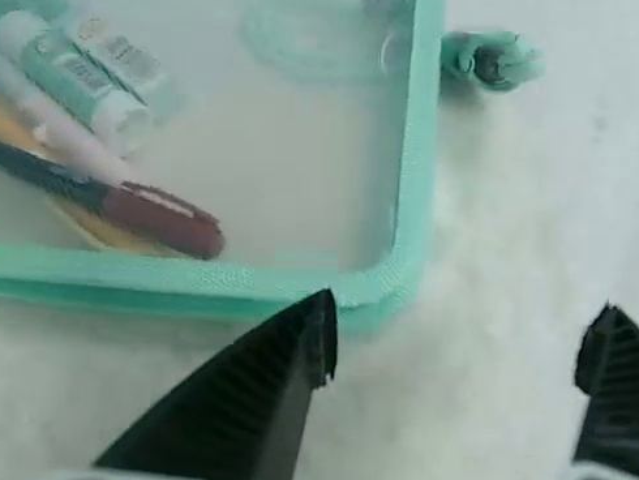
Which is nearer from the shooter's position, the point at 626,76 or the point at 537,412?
the point at 537,412

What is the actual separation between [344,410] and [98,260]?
0.323ft

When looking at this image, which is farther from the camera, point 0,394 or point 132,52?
point 132,52

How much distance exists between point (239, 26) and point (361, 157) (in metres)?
0.100

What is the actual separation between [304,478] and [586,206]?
148 millimetres

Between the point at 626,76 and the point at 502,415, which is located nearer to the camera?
the point at 502,415

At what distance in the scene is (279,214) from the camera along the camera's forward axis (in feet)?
0.784

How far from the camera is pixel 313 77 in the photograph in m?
0.273

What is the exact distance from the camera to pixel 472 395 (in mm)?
199

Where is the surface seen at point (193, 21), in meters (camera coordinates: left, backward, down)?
(0.062, -0.297, -0.109)

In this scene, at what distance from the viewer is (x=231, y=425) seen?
93 mm

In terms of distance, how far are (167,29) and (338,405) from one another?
0.204 m

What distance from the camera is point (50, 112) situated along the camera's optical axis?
0.908 ft

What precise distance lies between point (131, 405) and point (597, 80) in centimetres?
23.6

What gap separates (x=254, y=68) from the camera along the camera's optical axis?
0.278 metres

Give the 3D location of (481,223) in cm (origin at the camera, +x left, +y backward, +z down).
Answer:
(-6.5, -23.0, -0.6)

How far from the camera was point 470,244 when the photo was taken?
0.742 ft

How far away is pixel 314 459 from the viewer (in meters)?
0.193

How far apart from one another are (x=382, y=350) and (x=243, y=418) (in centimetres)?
12.0

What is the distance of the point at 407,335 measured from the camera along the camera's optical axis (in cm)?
21.1

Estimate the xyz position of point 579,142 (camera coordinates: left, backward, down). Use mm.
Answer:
(-112, -244, -42)
